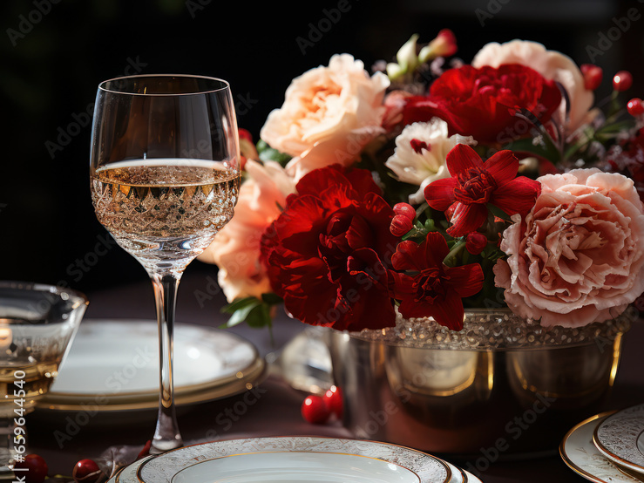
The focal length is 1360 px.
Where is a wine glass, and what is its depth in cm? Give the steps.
Location: (164, 187)
Edges: (164, 75), (166, 449)
Size in pixels = √((166 - 164)² + (449 - 75)²) = 374 px
Actual size ≈ 24.1 cm
Distance from the camera = focal length × actual size / size in pixels = 1360 × 24.1 / 374 = 87.6 cm
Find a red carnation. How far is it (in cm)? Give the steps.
Location: (334, 251)
Edges: (327, 167), (341, 329)
Size in pixels = √((341 - 327)² + (329 - 167)²) = 163 px
Actual size ≈ 10.5 cm
Distance from the camera = focal length × actual size / size in pixels = 1360 × 10.5 / 163 = 87.6 cm
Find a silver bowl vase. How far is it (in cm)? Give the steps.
Location: (475, 383)
Edges: (342, 388), (616, 372)
Size in pixels = √((616 - 342)² + (388 - 372)²) = 274 px
Actual size ≈ 18.7 cm
Distance from the camera = focal length × actual size / size in pixels = 1360 × 18.7 / 274 = 92.8 cm
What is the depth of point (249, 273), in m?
1.006
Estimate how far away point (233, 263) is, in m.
1.001
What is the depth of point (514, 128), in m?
0.927
